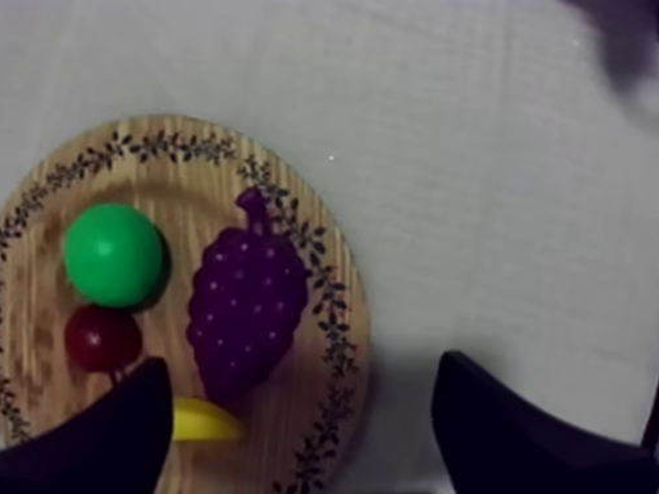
- Give the depth of the green pear at (113, 252) relative to the camera. In centimeters, please.
- 29.2 centimeters
- Checking: how far is the surface at (516, 235) from my camera right now, in centimeters?
- 32.1 centimeters
- distance from camera to the small red fruit at (103, 338), in centimeters?
- 30.8 centimeters
